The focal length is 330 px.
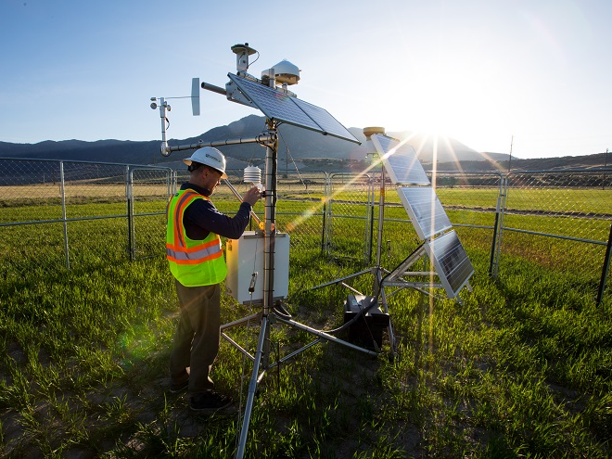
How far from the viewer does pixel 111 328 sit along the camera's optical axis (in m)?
4.43

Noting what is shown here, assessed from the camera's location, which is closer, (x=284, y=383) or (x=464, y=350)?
(x=284, y=383)

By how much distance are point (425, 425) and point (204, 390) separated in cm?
204

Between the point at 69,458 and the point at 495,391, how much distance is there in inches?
151

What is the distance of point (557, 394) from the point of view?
340 centimetres

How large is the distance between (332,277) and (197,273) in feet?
12.9

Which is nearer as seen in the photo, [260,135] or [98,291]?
[260,135]

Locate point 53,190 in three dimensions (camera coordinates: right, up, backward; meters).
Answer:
(-18.75, 2.90, -24.82)

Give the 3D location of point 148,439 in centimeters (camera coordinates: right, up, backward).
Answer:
(-124, -166, -264)

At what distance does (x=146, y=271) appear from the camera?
686 cm

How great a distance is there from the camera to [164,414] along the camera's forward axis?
3.00 m

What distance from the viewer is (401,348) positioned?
4.16m

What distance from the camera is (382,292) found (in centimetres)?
428

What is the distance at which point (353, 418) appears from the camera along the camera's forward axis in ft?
9.96

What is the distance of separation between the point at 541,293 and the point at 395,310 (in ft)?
9.39

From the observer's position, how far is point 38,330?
14.7ft

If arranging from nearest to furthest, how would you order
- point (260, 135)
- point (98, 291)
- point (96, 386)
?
point (260, 135) → point (96, 386) → point (98, 291)

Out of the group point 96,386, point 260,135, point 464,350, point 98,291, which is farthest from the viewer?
point 98,291

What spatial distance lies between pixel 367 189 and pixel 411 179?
4729 mm

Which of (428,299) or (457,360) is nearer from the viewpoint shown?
(457,360)

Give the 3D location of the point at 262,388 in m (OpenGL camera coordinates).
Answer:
(-0.44, -1.63, -3.41)

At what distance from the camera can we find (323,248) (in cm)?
890

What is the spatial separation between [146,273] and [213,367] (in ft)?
12.4
